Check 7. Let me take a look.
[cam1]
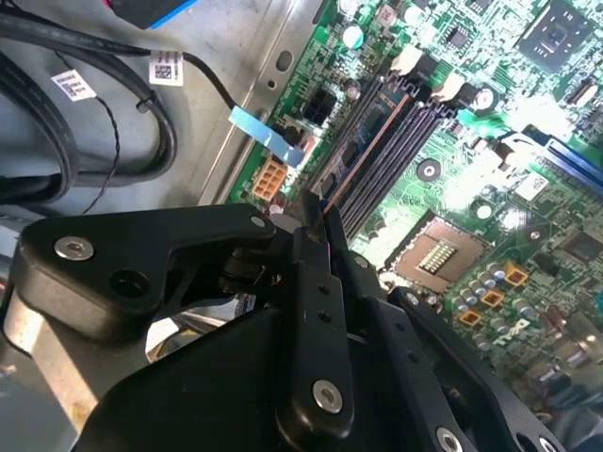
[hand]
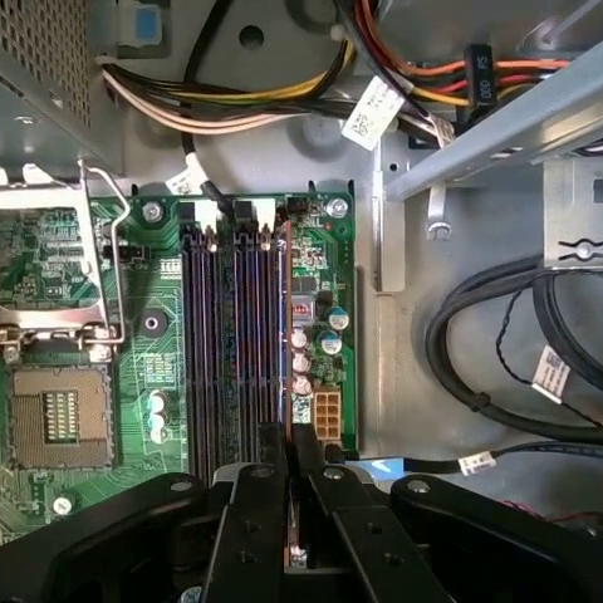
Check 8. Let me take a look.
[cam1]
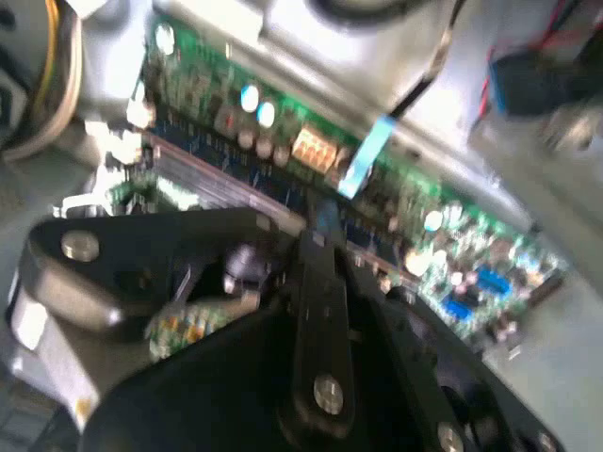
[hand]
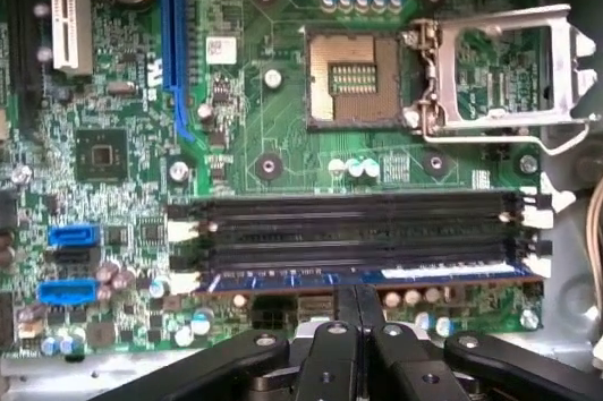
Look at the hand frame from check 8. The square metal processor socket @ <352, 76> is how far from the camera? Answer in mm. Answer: approximately 198 millimeters
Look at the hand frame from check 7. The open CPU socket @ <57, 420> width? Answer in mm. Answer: approximately 39 millimeters
